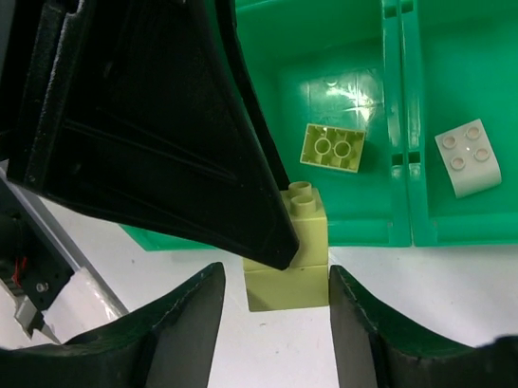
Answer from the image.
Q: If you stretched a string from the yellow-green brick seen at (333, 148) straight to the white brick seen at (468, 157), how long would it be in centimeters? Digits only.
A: 9.7
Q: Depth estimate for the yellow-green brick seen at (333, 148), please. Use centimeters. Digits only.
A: 29.0
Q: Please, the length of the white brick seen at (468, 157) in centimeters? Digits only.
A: 4.8
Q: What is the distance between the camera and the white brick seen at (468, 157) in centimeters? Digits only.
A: 25.8
